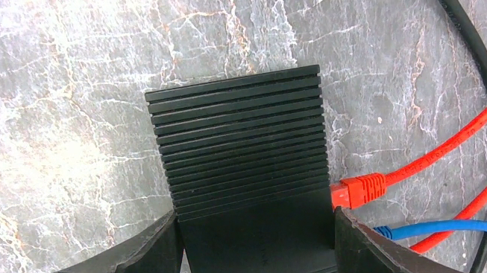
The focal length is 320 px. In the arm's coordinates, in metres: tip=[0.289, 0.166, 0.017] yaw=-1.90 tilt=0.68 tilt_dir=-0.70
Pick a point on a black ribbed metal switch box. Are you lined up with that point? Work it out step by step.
Black ribbed metal switch box: pixel (240, 142)
Going straight down, the gripper lands at: (259, 215)
Gap right in the picture ~ -0.010 m
Gap up in the picture ~ 0.037 m
Picture right, in the arm's axes = (cos(yaw), sin(yaw)) = (cos(-1.90), sin(-1.90)) = (-0.323, -0.946)
Picture up, in the arm's axes = (-sin(yaw), cos(yaw)) = (0.946, -0.323)
Move = gap right * picture right + gap up * picture up = -0.010 * (-0.323, -0.946) + 0.037 * (0.946, -0.323) = (0.038, -0.002) m
Target = tip + move = (0.289, 0.166) + (0.038, -0.002) = (0.327, 0.164) m
Distance to move = sqrt(0.038**2 + (-0.002)**2) = 0.038 m
Lined up (within 0.02 m)? 0.038 >= 0.02, so no
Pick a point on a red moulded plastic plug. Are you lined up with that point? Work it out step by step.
Red moulded plastic plug: pixel (355, 192)
Going straight down, the gripper lands at: (259, 215)
Gap right in the picture ~ 0.045 m
Gap up in the picture ~ 0.010 m
Picture right, in the arm's axes = (cos(yaw), sin(yaw)) = (cos(-1.90), sin(-1.90)) = (-0.323, -0.946)
Picture up, in the arm's axes = (-sin(yaw), cos(yaw)) = (0.946, -0.323)
Move = gap right * picture right + gap up * picture up = 0.045 * (-0.323, -0.946) + 0.010 * (0.946, -0.323) = (-0.005, -0.046) m
Target = tip + move = (0.289, 0.166) + (-0.005, -0.046) = (0.284, 0.120) m
Distance to move = sqrt((-0.005)**2 + (-0.046)**2) = 0.046 m
Lined up (within 0.02 m)? 0.046 >= 0.02, so no
